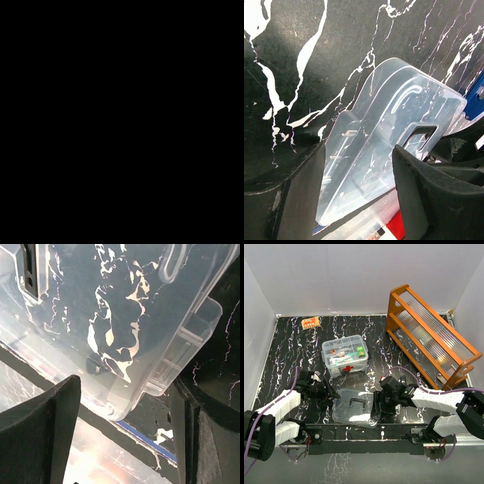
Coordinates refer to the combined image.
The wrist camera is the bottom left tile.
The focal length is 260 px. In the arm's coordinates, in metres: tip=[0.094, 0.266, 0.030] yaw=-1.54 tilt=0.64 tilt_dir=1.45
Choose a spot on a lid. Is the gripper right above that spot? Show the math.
Lid: pixel (112, 289)
Spot straight below the gripper: (141, 361)
Gap right in the image: about -0.020 m
Gap up in the image: about 0.045 m
Image right, in the arm's axes = (cos(yaw), sin(yaw)) = (cos(-1.54), sin(-1.54)) = (0.031, -1.000)
Image up, in the arm's axes = (-sin(yaw), cos(yaw)) = (1.000, 0.031)
Move = gap right * image right + gap up * image up = -0.020 * (0.031, -1.000) + 0.045 * (1.000, 0.031) = (0.044, 0.021) m
Goal = tip + move = (0.094, 0.266) + (0.044, 0.021) = (0.138, 0.287) m
Distance to move = sqrt(0.044^2 + 0.021^2) = 0.049 m
Lined up (within 0.02 m)? 0.049 >= 0.02, so no
